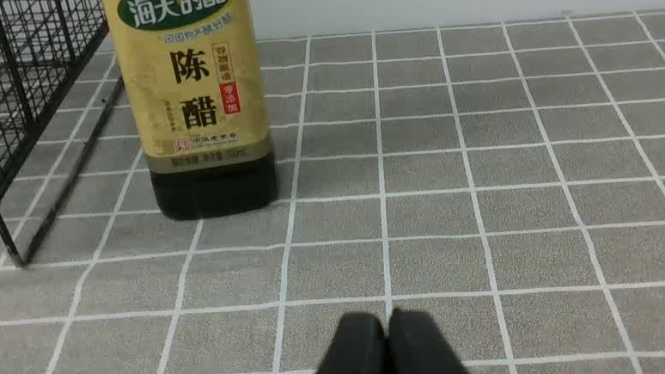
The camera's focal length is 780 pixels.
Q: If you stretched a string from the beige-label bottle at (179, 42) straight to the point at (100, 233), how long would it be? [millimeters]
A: The distance is about 125mm.
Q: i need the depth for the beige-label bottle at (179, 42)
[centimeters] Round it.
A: About 36cm.
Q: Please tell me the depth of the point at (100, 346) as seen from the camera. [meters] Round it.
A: I'd estimate 0.36m.
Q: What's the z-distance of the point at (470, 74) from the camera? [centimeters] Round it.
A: It's roughly 52cm from the lens.
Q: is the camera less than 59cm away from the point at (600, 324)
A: yes
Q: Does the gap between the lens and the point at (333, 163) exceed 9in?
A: yes
